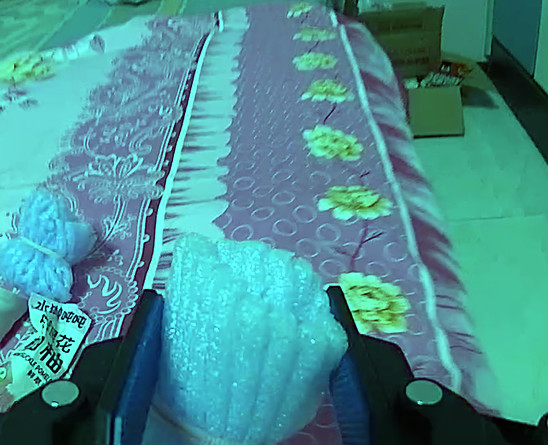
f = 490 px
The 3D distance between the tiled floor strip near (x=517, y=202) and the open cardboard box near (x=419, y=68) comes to fifty-two centimetres.
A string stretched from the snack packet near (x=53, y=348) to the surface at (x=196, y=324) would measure eighteen centimetres.
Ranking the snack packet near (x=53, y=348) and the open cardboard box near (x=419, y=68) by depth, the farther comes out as the open cardboard box.
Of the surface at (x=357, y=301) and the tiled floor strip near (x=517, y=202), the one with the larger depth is the tiled floor strip near (x=517, y=202).
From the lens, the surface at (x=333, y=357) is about eleven centimetres away.
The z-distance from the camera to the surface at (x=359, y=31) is sixty-six centimetres.
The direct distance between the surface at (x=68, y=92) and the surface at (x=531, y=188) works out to one hundred seventeen centimetres.
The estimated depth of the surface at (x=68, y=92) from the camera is fifty-five centimetres.
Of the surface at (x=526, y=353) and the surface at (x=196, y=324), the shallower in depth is the surface at (x=196, y=324).
